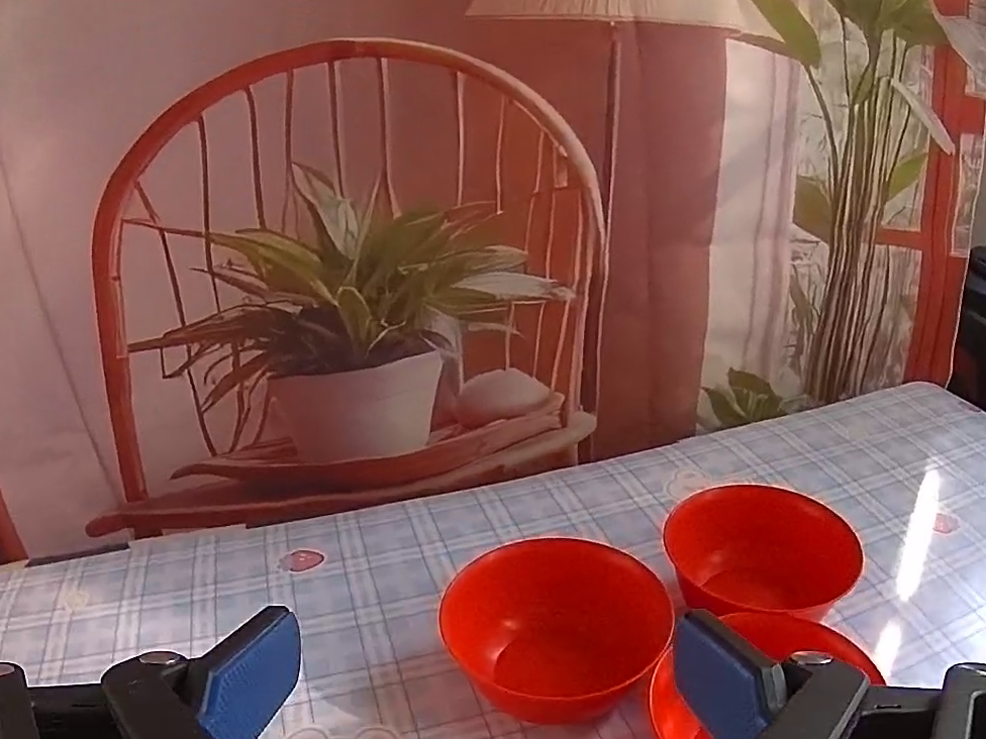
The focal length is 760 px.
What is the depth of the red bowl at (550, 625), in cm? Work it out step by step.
True span ≈ 10.6 cm
Edges: (490, 551), (624, 692)
Span in pixels = sqrt((624 - 490)^2 + (692 - 551)^2) = 195 px
Distance from the camera = focal length * true span / span in pixels = 760 * 10.6 / 195 = 41.3 cm
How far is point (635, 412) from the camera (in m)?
0.73
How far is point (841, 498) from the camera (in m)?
0.51
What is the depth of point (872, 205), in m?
0.68
